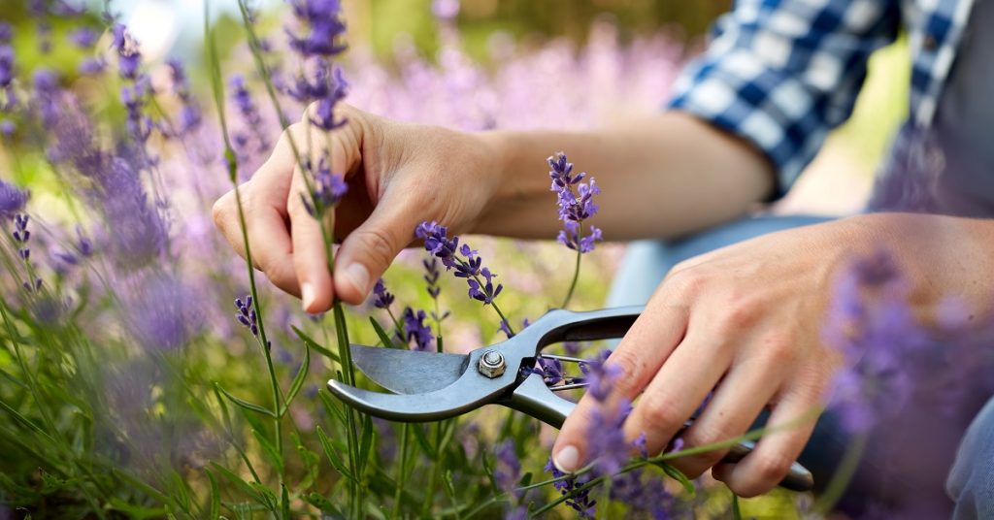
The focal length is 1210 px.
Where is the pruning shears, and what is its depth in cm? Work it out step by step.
Pixel: (499, 377)
Endpoints: (328, 382), (810, 473)
Size in the image = √((810 - 328)² + (473 - 382)²) = 491 px
Physical size ≈ 20.0 cm
Depth = focal length · physical size / size in the image = 1210 · 20.0 / 491 = 49.3 cm
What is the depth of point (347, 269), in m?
0.449
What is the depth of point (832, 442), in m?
0.648
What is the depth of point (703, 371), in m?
0.466
